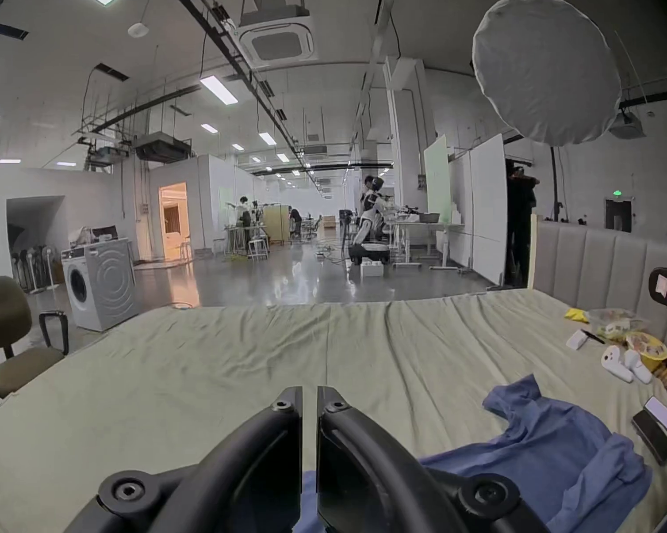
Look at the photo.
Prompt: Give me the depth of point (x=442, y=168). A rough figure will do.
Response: Approximately 146 inches.

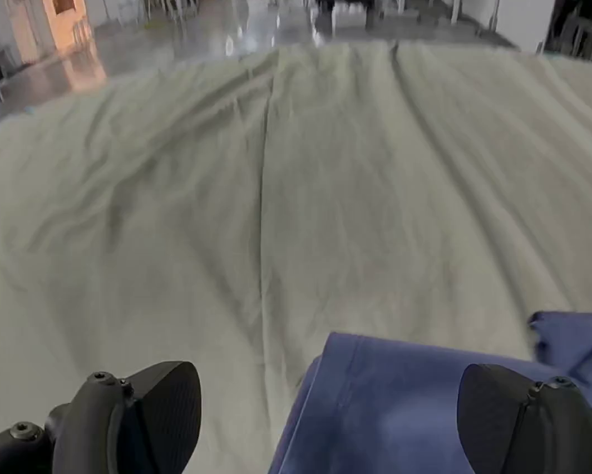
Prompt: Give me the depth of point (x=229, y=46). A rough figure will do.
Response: Approximately 103 inches.

